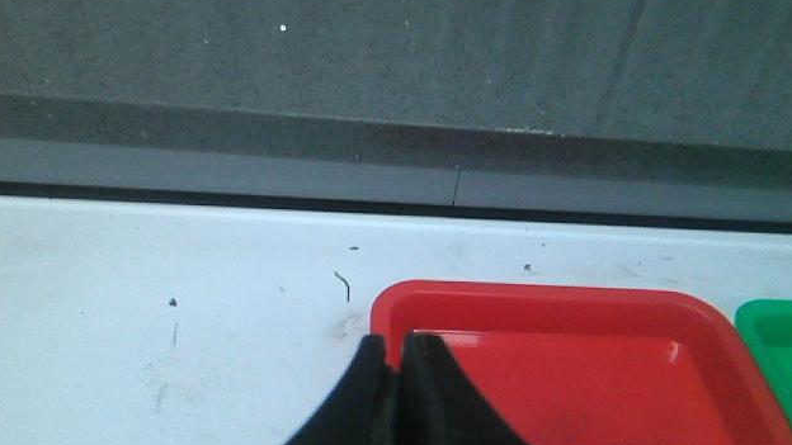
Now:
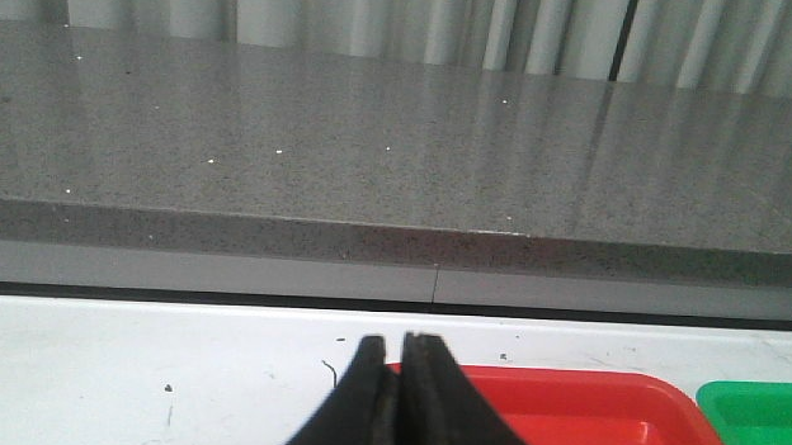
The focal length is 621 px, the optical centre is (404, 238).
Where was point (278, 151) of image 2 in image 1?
[282, 27]
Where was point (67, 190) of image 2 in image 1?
[47, 80]
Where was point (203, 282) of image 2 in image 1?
[205, 182]
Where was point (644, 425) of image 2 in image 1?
[674, 345]
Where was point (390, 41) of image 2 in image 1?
out of view
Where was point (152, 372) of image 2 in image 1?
[155, 284]
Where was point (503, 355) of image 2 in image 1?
[527, 266]
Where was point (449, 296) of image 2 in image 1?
[472, 198]
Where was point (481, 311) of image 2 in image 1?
[506, 213]
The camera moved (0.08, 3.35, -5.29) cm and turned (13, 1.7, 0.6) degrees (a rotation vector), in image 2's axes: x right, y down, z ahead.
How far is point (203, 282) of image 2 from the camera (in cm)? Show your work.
In image 1: (205, 182)
Lens distortion: small
Without the rotation = (205, 182) rotated by (-13, -1.7, -0.6) degrees = (183, 326)
Parallax in y = 326 − 282 = 44 px
Pixels from centre = 326 − 238 = 88 px
Depth = (focal length × move down − pixels from centre × move ahead) ÷ parallax = (621 × 3.35 − 88 × (-5.29)) ÷ 44 = (2080.35 − (-465.52)) ÷ 44 = 2545.87 ÷ 44 = 57.9 cm
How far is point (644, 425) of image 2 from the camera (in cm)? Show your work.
In image 1: (674, 345)
Lens distortion: small
Without the rotation = (674, 345) rotated by (-13, -1.7, -0.6) degrees = (672, 493)
Parallax in y = 493 − 425 = 68 px
Pixels from centre = 493 − 238 = 255 px
Depth = (focal length × move down − pixels from centre × move ahead) ÷ parallax = (621 × 3.35 − 255 × (-5.29)) ÷ 68 = (2080.35 − (-1348.95)) ÷ 68 = 3429.3 ÷ 68 = 50.4 cm
